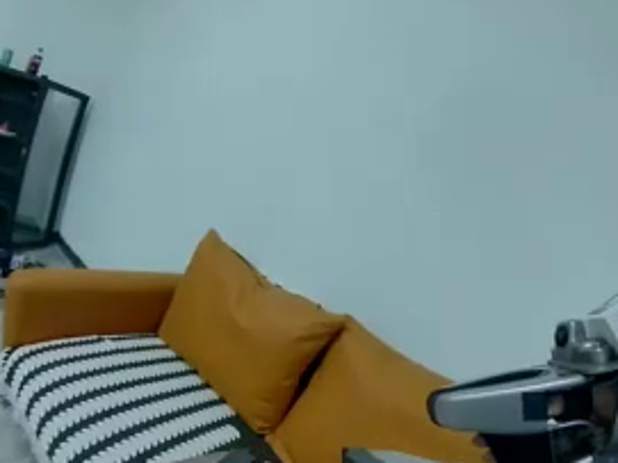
- estimated width of the cushion at (251,336): 299 mm
- depth reading for the cushion at (251,336): 788 mm
